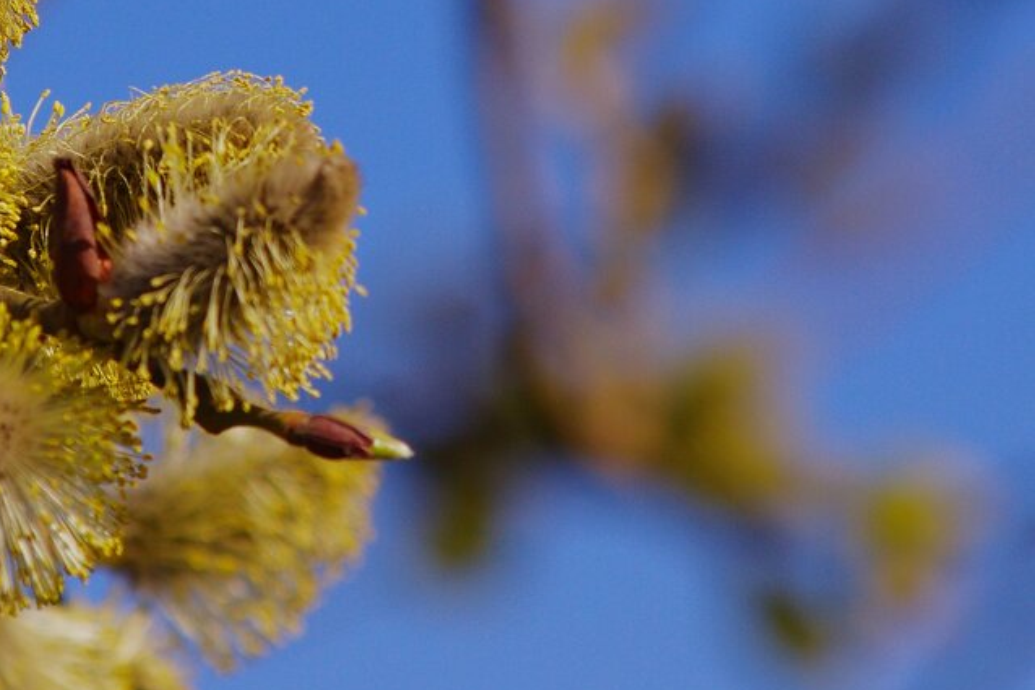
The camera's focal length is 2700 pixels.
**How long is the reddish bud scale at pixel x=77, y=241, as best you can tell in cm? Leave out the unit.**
1

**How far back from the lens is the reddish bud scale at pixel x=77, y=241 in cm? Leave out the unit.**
19

